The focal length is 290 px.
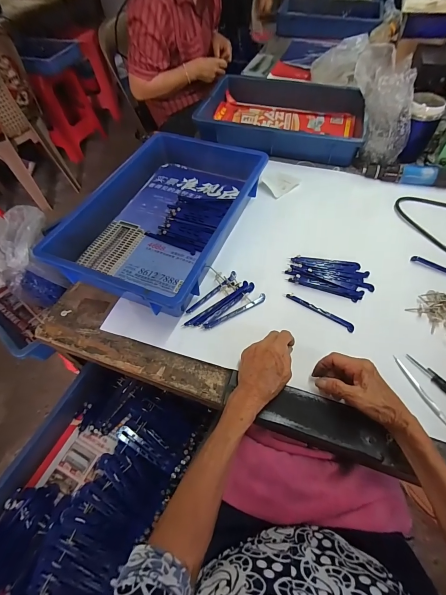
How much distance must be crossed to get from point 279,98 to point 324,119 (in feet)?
0.610

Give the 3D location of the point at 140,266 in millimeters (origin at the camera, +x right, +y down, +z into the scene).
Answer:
(-162, -60, 562)

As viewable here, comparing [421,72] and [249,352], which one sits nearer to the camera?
[249,352]

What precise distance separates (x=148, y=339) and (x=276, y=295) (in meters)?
0.233

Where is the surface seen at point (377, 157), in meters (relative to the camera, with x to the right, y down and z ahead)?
(0.382, -0.346, 0.708)

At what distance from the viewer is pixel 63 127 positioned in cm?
197.3

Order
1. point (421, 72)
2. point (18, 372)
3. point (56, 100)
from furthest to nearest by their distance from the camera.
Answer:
point (56, 100) > point (18, 372) > point (421, 72)

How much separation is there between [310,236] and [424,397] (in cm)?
35.9

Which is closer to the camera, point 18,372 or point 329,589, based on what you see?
point 329,589

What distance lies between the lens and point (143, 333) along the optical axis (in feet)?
1.587

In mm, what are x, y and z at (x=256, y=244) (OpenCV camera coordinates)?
(71, -113, 606)

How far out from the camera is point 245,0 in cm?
146.5

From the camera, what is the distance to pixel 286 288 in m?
0.520

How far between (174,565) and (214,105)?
3.346 feet

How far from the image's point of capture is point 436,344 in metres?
0.454

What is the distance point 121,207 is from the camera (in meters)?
0.667

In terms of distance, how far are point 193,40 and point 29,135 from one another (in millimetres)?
1055

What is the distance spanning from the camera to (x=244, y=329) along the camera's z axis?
0.473m

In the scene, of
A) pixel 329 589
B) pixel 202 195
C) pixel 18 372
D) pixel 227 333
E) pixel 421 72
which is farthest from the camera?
pixel 18 372

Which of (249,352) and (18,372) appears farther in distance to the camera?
(18,372)

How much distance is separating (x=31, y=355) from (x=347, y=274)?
2.094ft

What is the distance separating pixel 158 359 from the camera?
45.7cm

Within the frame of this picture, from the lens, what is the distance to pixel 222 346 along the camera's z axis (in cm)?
46.0
